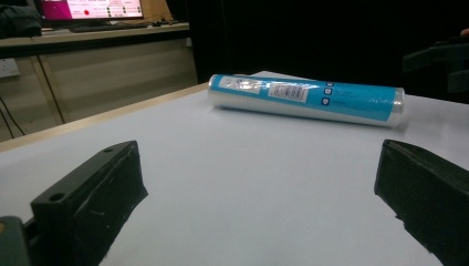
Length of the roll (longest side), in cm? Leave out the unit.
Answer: 29.6
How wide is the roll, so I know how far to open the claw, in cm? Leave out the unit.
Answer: 6.0
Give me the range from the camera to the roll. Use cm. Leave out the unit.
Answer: 37.1
